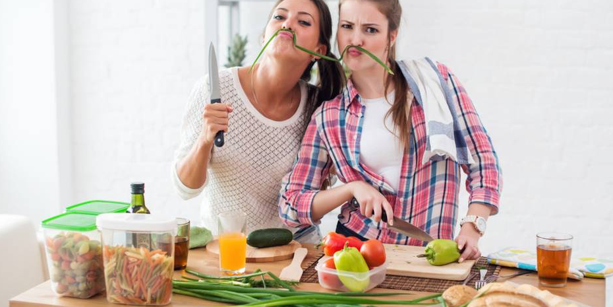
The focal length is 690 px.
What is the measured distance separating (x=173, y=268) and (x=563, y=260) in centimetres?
101

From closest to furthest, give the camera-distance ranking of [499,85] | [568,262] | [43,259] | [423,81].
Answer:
[568,262]
[423,81]
[43,259]
[499,85]

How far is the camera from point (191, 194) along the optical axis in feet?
8.02

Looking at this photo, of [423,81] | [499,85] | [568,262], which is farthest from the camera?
[499,85]

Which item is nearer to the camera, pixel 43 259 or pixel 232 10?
pixel 43 259

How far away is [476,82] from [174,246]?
2.52 meters

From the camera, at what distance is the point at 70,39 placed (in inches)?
166

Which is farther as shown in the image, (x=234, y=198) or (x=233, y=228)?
(x=234, y=198)

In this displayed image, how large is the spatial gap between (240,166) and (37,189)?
2103 millimetres

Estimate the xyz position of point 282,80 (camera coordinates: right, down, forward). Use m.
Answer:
(-0.09, -0.27, 2.51)

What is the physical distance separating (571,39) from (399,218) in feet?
6.92

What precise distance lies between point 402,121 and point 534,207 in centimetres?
185

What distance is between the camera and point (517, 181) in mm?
3846

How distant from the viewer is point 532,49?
148 inches

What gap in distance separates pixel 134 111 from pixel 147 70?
27cm

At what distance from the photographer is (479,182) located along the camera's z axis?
2289mm

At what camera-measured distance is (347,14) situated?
229 centimetres

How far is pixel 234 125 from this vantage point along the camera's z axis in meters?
2.50

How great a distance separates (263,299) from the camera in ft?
5.39

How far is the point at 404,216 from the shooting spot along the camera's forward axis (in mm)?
2361

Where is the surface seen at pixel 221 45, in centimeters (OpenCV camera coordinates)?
(-49, -63, 397)

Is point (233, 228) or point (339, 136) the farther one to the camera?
point (339, 136)

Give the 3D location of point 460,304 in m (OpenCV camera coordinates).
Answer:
(0.35, 0.34, 1.55)
